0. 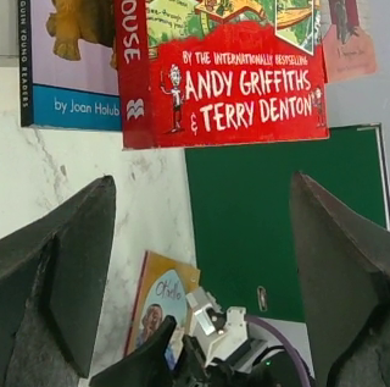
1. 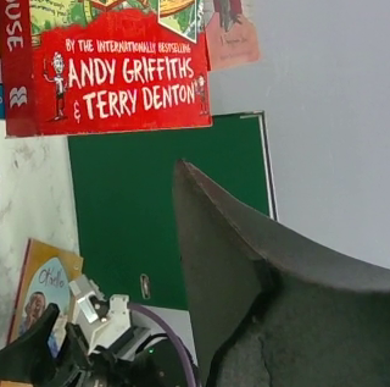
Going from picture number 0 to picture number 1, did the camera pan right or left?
right
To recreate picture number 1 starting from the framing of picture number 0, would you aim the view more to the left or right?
right
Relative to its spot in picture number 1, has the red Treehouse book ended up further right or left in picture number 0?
right
